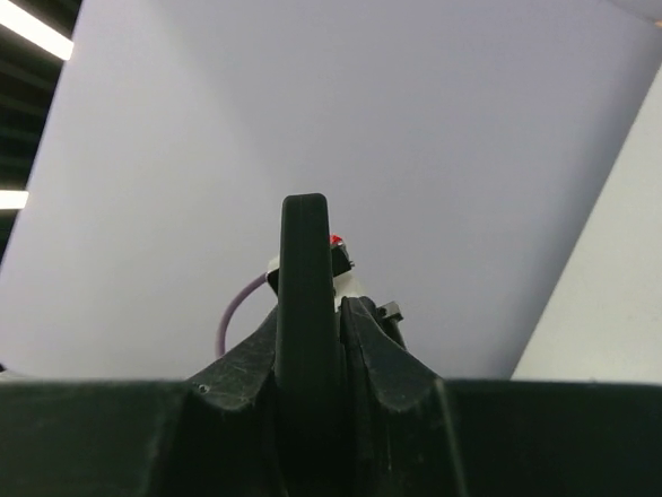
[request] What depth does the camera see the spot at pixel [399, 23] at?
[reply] 0.747 m.
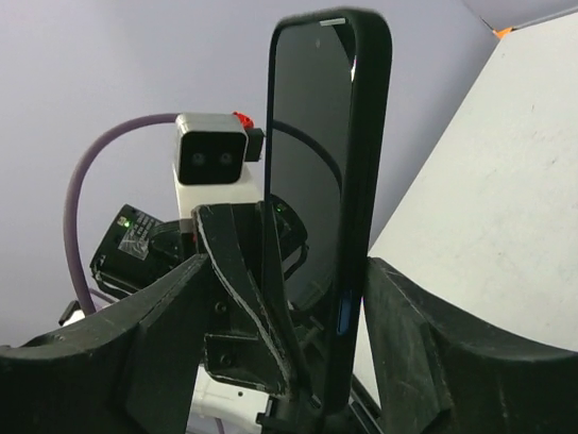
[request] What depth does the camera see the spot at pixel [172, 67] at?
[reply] 0.721 m.
